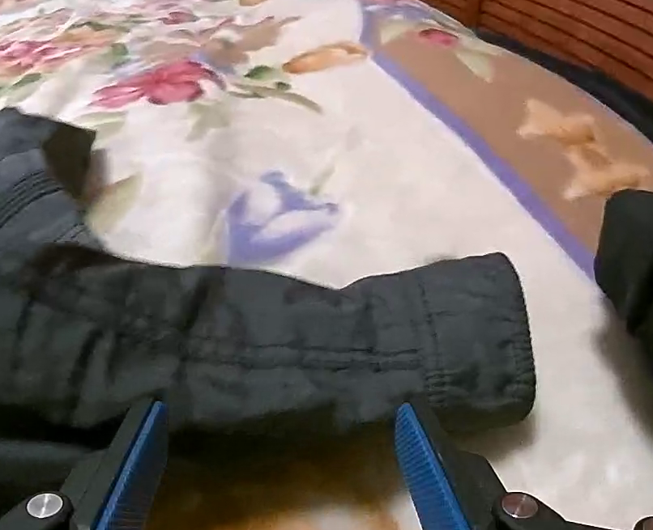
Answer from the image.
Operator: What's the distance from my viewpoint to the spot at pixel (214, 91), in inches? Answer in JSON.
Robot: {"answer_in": 18.5}
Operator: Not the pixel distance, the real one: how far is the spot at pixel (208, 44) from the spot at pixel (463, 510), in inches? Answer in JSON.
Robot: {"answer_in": 26.5}
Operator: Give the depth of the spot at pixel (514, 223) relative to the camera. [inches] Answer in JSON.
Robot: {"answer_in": 13.1}
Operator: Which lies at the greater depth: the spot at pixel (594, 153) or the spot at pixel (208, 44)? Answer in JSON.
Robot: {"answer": "spot at pixel (208, 44)"}
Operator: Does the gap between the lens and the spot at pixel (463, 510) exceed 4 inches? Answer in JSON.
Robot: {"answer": false}
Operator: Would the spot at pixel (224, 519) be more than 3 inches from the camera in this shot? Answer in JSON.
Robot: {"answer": true}
